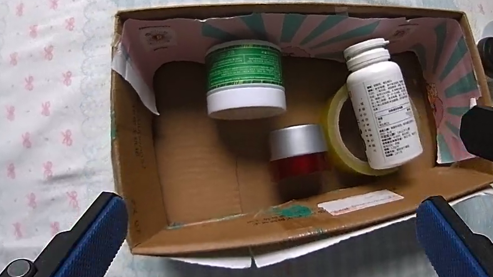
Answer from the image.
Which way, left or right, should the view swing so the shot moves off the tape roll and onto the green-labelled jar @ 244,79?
left

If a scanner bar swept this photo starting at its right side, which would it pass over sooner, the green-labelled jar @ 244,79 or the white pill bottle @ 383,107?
the white pill bottle

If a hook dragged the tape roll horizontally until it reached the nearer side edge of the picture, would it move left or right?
right

